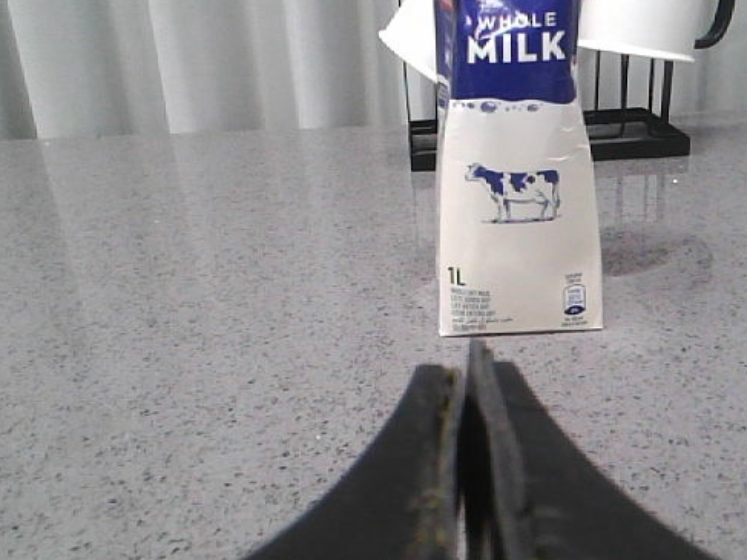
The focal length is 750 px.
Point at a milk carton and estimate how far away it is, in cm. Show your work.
Position in the image: (517, 135)
Edge pixels: (440, 121), (583, 121)
Size in the image = 583 - 440 = 143 px
True size: about 5.7 cm
Distance from the camera = focal length * true size / size in the image = 750 * 5.7 / 143 = 29.9 cm
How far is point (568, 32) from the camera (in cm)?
28.0
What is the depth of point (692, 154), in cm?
62.0
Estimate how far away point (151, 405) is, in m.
0.30
